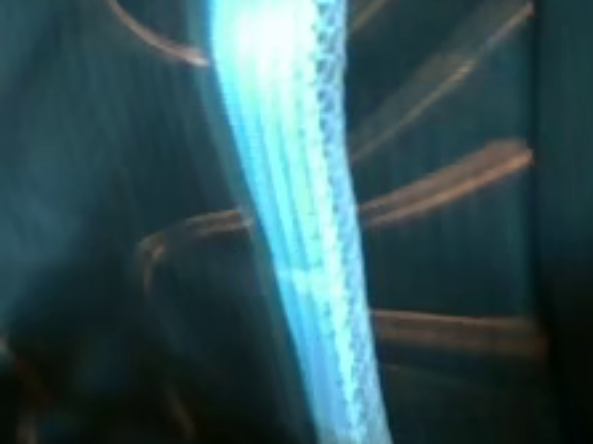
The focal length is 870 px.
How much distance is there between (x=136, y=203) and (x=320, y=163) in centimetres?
2.3

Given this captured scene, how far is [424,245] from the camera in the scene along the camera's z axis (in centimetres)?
8.1

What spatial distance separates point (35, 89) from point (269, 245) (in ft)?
0.11

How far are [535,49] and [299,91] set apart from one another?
0.83 inches

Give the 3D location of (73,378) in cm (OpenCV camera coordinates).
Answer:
(-2.7, 1.9, 10.4)

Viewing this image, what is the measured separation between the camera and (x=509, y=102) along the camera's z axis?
7.7 cm

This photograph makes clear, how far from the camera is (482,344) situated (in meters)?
0.08

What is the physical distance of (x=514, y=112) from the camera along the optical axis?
3.02 inches

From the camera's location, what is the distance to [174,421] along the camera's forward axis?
0.322ft

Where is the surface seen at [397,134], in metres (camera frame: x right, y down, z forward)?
(0.009, -0.008, 0.079)

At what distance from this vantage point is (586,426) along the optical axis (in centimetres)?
8.4

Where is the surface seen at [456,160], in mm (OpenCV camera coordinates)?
(14, -6, 79)

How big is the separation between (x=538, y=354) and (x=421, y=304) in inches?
0.44

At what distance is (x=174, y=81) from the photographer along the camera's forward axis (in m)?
0.09

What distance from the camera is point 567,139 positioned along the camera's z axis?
0.08 meters

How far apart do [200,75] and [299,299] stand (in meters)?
0.02

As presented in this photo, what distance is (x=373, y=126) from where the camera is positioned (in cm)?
7.9
